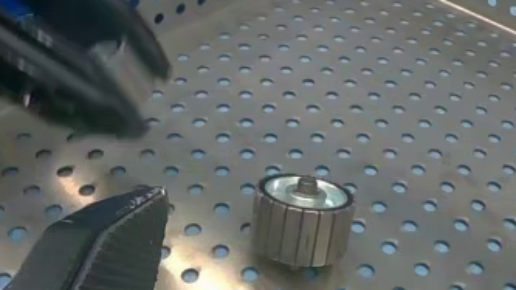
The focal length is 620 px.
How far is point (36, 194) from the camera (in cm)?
25.4
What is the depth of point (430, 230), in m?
0.261
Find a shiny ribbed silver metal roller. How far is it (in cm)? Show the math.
Pixel: (302, 213)
Opposite edges: (255, 211), (349, 232)
Size in pixels = √((349 − 255)² + (232 − 211)²) = 96 px
True size ≈ 3.5 cm
Depth = focal length × true size / size in pixels = 620 × 3.5 / 96 = 22.6 cm
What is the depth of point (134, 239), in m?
0.085
